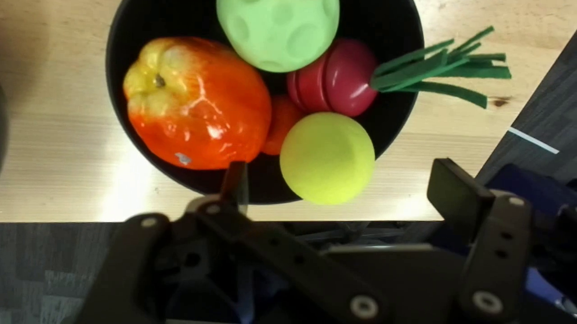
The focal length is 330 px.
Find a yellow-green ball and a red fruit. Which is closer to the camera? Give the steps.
Yellow-green ball: at (326, 157), depth ~ 19.3 cm
Red fruit: at (203, 103), depth ~ 16.3 cm
Comparison: 16.3 < 19.3
Closer to the camera: red fruit
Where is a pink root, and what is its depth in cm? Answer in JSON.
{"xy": [350, 76], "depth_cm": 19.4}
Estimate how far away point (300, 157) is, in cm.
19.6
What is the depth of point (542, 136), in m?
1.468
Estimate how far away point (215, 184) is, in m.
0.233
